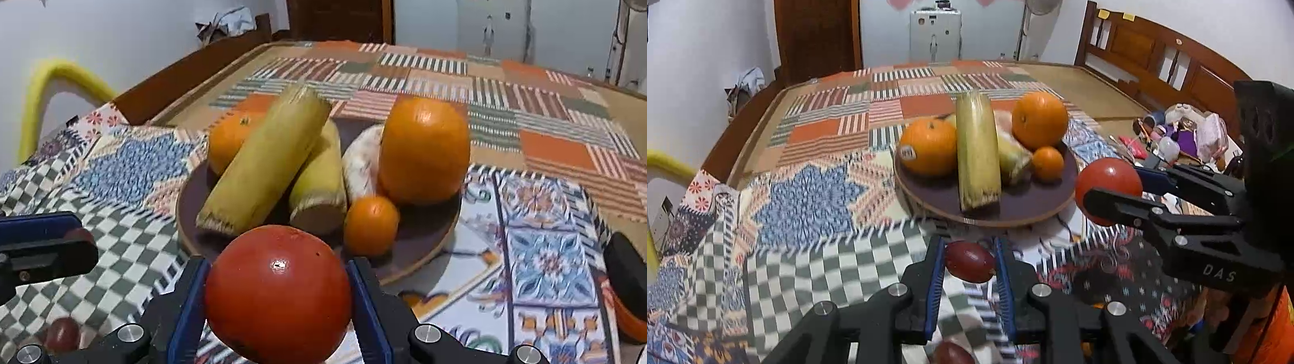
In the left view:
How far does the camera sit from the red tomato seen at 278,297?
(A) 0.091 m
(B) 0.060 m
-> A
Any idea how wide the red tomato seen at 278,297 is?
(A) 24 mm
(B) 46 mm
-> B
